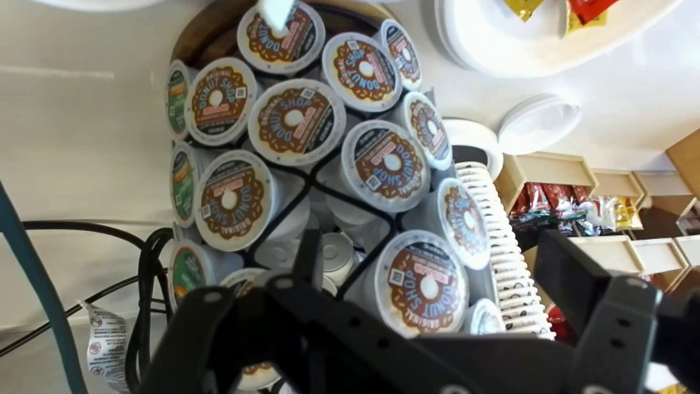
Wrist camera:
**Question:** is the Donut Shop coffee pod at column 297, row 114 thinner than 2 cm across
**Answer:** No.

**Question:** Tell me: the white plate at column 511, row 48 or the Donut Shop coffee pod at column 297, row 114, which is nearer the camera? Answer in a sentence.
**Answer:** The white plate at column 511, row 48 and the Donut Shop coffee pod at column 297, row 114 differ in depth, and the closer of them is the Donut Shop coffee pod.

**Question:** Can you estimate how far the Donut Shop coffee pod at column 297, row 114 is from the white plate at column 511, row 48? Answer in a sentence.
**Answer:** The straight-line distance between the white plate at column 511, row 48 and the Donut Shop coffee pod at column 297, row 114 is 23.6 cm.

